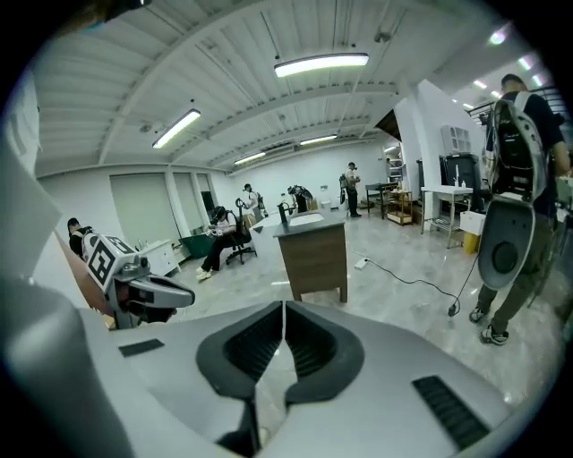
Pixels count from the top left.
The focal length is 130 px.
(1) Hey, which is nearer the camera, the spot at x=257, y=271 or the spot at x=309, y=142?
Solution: The spot at x=257, y=271
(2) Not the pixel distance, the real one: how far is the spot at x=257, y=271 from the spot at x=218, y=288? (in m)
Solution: 0.61 m
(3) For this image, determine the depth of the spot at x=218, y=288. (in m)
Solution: 1.74 m
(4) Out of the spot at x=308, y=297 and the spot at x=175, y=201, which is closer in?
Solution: The spot at x=308, y=297
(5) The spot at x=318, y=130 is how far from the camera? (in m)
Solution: 3.23 m
